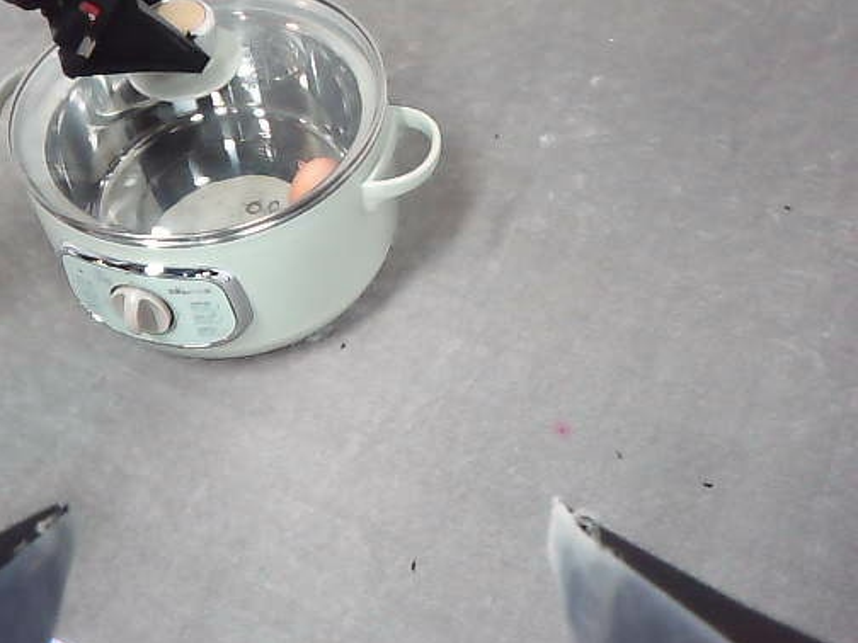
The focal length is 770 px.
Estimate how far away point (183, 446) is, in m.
0.508
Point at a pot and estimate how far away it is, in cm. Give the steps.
Position in the image: (281, 286)
Edge pixels: (60, 258), (385, 84)
Size in the image = √((385 − 60)² + (258 − 84)²) = 369 px
Actual size ≈ 22.8 cm
Depth = focal length × actual size ÷ size in the image = 770 × 22.8 ÷ 369 = 47.6 cm
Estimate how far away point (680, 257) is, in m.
0.548
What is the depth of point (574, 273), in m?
0.550
